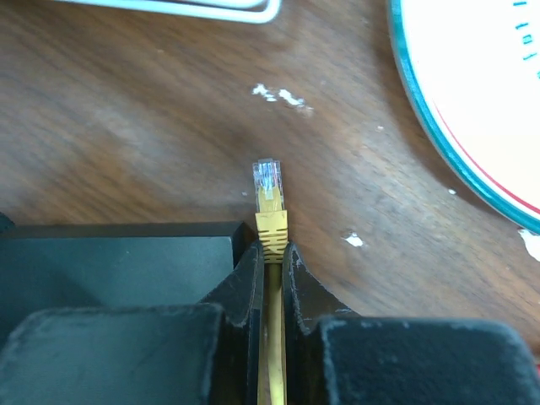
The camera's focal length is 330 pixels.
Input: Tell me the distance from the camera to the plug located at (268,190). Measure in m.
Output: 0.134 m
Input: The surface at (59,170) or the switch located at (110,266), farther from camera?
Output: The surface at (59,170)
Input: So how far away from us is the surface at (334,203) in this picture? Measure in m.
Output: 0.147 m
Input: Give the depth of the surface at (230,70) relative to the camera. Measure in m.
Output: 0.141 m
